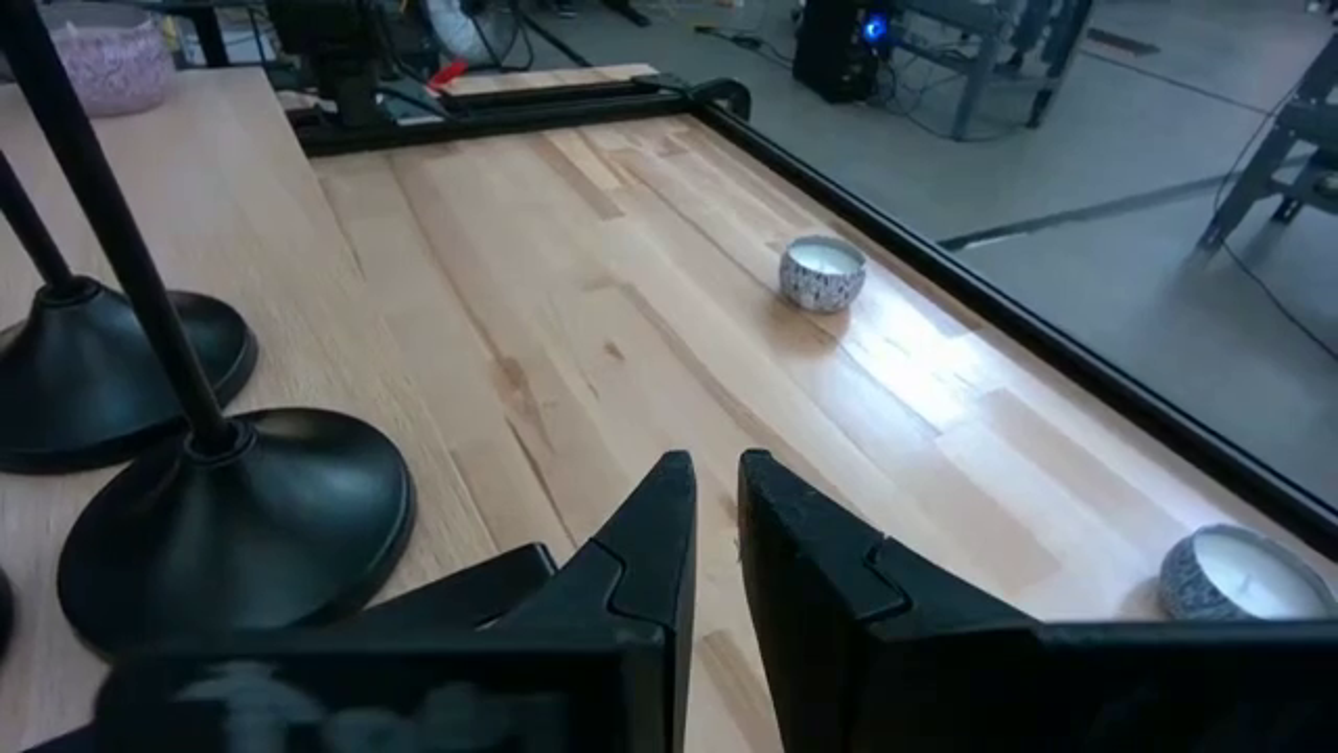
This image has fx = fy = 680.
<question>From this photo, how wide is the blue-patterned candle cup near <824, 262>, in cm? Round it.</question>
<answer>about 6cm</answer>
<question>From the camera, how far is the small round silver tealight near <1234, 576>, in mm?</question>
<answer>about 309mm</answer>
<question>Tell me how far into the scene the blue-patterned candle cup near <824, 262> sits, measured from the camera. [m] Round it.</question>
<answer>about 0.50m</answer>
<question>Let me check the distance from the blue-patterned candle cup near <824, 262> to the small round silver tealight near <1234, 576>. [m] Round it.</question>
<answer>about 0.29m</answer>
